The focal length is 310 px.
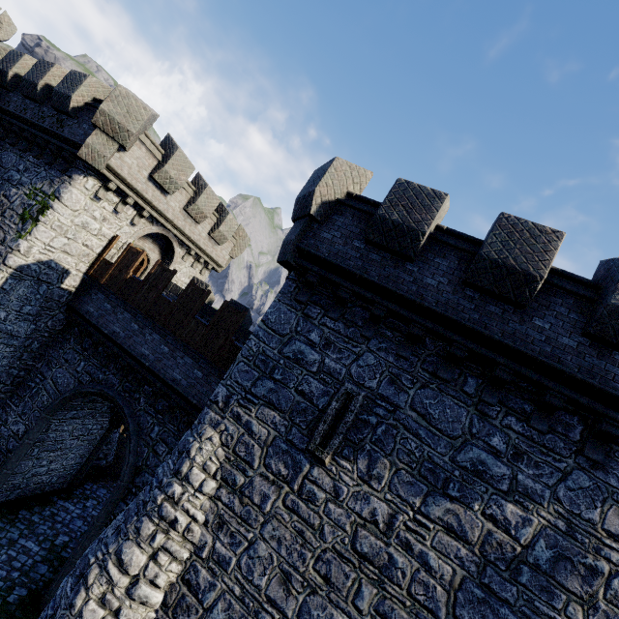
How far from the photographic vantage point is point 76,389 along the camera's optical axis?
12914 millimetres

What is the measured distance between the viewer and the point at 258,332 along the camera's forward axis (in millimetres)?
8609

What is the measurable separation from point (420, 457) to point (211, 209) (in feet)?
52.4

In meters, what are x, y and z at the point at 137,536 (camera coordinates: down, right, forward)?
(5.32, -4.03, 7.26)

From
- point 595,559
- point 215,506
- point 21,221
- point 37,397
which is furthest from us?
point 37,397

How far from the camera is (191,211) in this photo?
54.3ft

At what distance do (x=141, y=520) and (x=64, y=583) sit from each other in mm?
2539

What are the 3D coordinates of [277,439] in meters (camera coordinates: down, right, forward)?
(3.20, -0.80, 7.60)

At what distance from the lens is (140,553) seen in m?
7.13

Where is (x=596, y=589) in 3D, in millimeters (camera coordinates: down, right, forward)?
(5064, 5187, 5598)

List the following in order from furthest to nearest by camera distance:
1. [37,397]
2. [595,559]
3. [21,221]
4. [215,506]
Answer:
[37,397]
[21,221]
[215,506]
[595,559]

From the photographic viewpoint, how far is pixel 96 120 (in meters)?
11.8

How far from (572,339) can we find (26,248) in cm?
1754

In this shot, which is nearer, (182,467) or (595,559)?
(595,559)

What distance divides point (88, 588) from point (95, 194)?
43.3ft

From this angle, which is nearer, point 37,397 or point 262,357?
point 262,357

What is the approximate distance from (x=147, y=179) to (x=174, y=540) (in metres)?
13.9

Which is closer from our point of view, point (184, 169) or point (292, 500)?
point (292, 500)

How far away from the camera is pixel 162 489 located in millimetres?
7605

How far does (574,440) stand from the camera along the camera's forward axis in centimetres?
632

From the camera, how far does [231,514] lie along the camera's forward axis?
732 centimetres

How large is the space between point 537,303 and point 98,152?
15445mm

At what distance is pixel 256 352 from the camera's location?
27.6 ft
